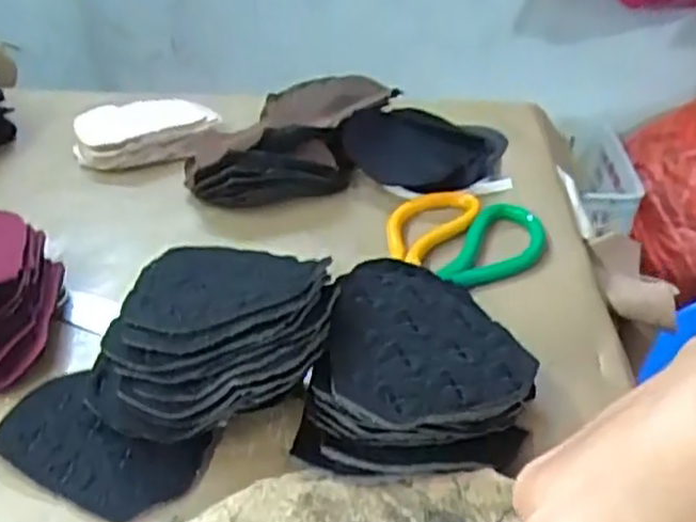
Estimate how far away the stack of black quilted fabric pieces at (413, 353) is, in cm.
35.1
